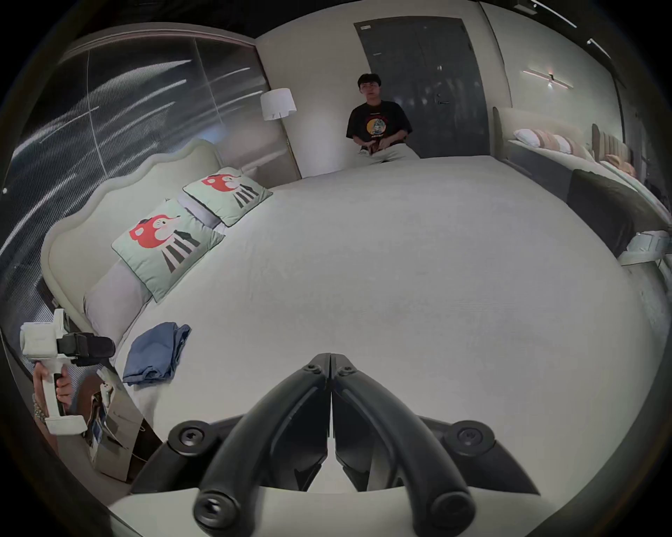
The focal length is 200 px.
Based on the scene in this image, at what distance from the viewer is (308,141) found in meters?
2.407

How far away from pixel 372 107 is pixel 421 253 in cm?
163.2

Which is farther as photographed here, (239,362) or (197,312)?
(197,312)

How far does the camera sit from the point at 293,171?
2556 millimetres

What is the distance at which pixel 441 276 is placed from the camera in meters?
0.324

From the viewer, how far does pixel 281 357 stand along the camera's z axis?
28.7 centimetres

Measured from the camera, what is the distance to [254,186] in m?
1.115

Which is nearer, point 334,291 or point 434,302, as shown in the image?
point 434,302

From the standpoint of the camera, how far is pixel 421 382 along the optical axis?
0.670 ft

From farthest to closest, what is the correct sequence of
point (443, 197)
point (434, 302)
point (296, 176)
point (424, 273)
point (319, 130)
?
point (296, 176) → point (319, 130) → point (443, 197) → point (424, 273) → point (434, 302)

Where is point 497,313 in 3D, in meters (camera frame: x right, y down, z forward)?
(0.245, 0.066, 0.233)

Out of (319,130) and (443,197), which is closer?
(443,197)

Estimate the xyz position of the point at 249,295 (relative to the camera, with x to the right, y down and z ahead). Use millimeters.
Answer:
(-202, 60, 433)

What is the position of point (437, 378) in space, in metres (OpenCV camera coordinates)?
(0.126, 0.135, 0.202)

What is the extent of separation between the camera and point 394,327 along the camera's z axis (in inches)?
10.94

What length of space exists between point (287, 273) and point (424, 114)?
2.770 metres

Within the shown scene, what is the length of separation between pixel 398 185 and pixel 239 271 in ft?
2.149

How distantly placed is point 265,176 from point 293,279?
81.43 inches

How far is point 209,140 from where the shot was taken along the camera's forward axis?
1.270 metres

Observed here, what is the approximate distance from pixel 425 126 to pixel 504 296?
108.22 inches

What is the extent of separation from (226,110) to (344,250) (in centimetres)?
213.8

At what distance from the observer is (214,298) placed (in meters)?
0.468

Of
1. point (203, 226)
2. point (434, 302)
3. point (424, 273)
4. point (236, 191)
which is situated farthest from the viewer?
point (236, 191)
